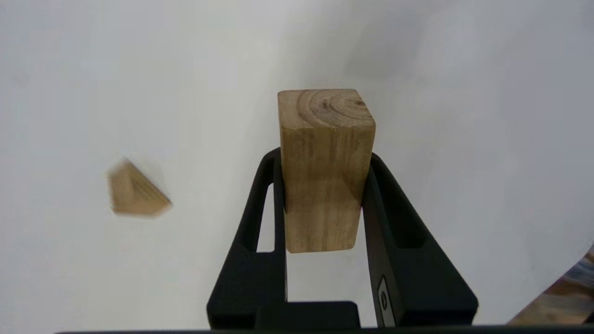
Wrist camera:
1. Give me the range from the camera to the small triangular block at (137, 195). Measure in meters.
Around 0.229 meters.
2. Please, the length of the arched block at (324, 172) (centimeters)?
Roughly 6.3 centimeters at its longest.
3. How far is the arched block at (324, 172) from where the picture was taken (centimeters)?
It's roughly 9.8 centimeters from the lens.
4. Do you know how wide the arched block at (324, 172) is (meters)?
It measures about 0.028 meters.
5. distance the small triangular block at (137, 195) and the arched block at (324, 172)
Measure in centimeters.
roughly 18.8 centimeters
